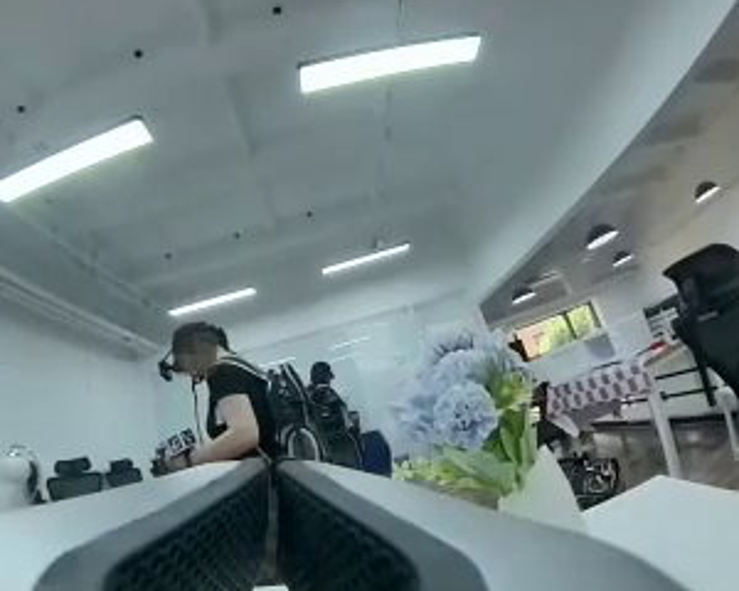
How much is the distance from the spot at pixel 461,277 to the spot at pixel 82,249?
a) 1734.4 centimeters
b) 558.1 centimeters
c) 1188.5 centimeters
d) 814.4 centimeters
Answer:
b
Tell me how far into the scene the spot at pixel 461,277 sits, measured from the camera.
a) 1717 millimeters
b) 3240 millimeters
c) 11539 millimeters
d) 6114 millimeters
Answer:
d
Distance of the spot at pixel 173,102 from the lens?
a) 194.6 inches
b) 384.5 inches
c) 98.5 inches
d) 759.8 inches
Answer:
c
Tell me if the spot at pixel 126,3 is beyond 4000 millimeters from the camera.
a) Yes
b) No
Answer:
b
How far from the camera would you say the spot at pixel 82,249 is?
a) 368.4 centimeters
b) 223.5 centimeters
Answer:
a
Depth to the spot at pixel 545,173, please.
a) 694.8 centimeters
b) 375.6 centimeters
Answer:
b
